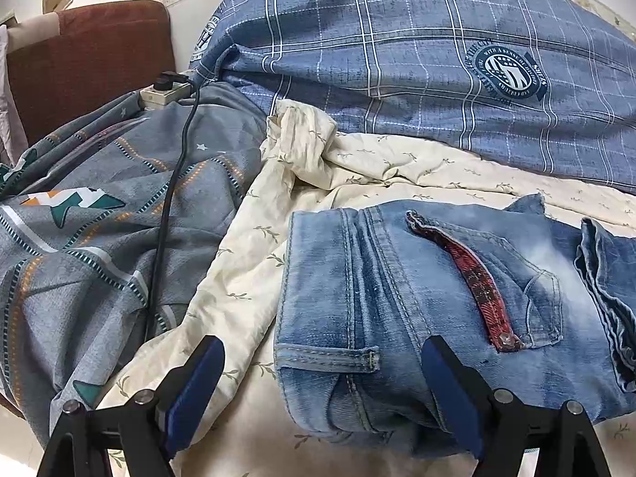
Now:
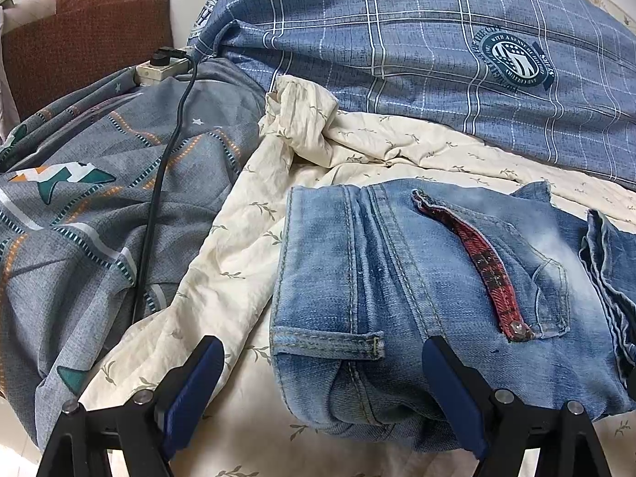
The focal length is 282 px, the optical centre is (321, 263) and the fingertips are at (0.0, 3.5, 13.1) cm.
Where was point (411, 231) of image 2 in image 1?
[405, 251]
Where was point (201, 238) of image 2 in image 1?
[208, 261]
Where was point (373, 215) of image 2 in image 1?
[369, 238]
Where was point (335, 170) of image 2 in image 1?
[335, 191]
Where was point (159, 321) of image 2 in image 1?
[170, 339]
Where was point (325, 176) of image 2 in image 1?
[326, 198]
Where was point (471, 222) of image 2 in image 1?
[463, 239]
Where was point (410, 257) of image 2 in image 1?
[403, 277]
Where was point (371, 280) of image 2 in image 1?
[367, 299]
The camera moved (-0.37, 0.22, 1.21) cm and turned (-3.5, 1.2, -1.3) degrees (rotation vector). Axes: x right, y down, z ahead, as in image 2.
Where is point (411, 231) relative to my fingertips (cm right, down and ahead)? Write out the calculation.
In image 1: (405, 251)
Lens distortion: small
With the camera's turn undone = (405, 251) rotated by (3.5, -1.2, 1.3) degrees = (399, 236)
Parallax in x = 399 - 411 = -12 px
Pixels from centre = 399 - 321 = 78 px
Depth = (focal length × move right - pixels from centre × move ahead) / parallax = (282 × (-0.37) - 78 × 1.21) / (-12) = (-104.34 - 94.38) / (-12) = -198.72 / (-12) = 16.6 cm
Right of the camera ≈ 5.5 cm
Down from the camera ≈ -1.9 cm
From the fingertips = (right, down, depth) - fingertips = (5.5, -1.9, 16.6) - (0.0, 3.5, 13.1) = (5.5, -5.4, 3.5) cm
If I closed now, would that point be between the fingertips? no
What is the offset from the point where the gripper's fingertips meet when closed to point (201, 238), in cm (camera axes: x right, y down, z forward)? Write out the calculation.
In image 1: (208, 261)
Lens distortion: small
With the camera's turn undone = (208, 261) rotated by (3.5, -1.2, 1.3) degrees = (201, 241)
Parallax in y = 241 - 238 = 3 px, too small to triangulate
Estimated depth ≈ 21.4 cm
Right of the camera ≈ -9.8 cm
Down from the camera ≈ -2.0 cm
From the fingertips = (right, down, depth) - fingertips = (-9.8, -2.0, 21.4) - (0.0, 3.5, 13.1) = (-9.8, -5.5, 8.3) cm
If I closed now, would that point be between the fingertips? no
